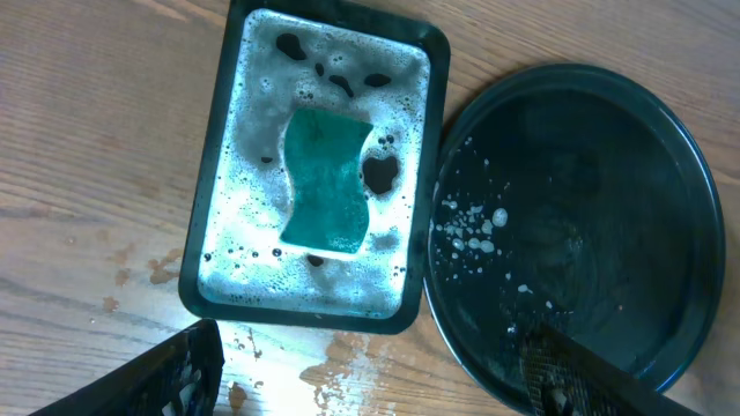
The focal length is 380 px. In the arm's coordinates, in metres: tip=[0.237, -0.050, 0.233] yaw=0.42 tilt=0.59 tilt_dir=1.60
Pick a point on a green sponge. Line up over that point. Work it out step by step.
Green sponge: at (327, 183)
Spot straight below the gripper: (303, 268)
Error right in the picture ≈ 0.017 m
Error up in the picture ≈ 0.072 m
Picture right, in the arm's axes = (cos(yaw), sin(yaw)) = (cos(0.42), sin(0.42)) = (0.913, 0.408)
Picture up, in the arm's axes = (-sin(yaw), cos(yaw)) = (-0.408, 0.913)
Move = error right × picture right + error up × picture up = 0.017 × (0.913, 0.408) + 0.072 × (-0.408, 0.913) = (-0.014, 0.073) m
Target = tip + move = (0.237, -0.050) + (-0.014, 0.073) = (0.223, 0.023) m
Length of the move = √((-0.014)² + 0.073²) = 0.074 m
Lined up before the move (within 0.02 m)? 0.074 ≥ 0.02, so no
